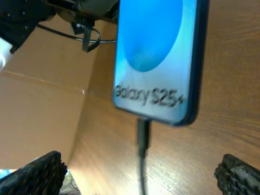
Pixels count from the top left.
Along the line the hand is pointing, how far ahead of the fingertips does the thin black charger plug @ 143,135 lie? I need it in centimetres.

2.4

